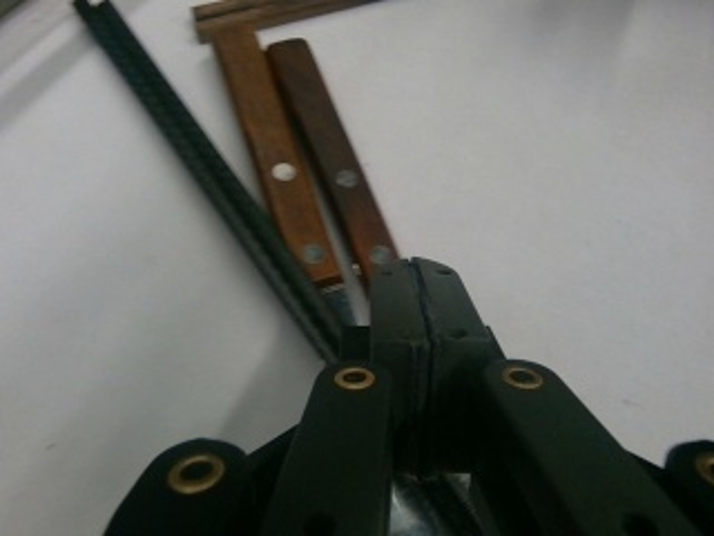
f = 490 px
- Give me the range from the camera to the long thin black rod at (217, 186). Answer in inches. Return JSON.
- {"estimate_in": 5.5}
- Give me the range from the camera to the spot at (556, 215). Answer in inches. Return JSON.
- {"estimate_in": 6.3}
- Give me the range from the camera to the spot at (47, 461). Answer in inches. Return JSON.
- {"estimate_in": 4.4}
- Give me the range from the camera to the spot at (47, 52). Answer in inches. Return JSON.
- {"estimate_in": 6.4}
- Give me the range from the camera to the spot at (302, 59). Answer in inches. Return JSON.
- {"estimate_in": 6.4}
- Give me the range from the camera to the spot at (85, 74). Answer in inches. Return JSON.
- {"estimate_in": 6.3}
